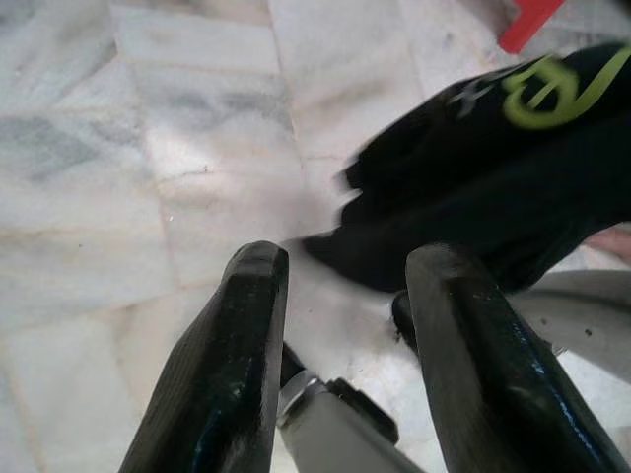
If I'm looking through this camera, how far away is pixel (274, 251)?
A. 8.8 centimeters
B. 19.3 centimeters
A.
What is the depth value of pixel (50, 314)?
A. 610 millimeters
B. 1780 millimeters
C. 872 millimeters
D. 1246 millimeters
A.
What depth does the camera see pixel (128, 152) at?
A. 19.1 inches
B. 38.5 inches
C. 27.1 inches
C.
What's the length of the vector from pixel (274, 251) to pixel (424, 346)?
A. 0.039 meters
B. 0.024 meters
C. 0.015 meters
A.
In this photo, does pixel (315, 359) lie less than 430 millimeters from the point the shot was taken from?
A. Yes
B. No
B.
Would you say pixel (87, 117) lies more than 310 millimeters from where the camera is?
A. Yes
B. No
A.
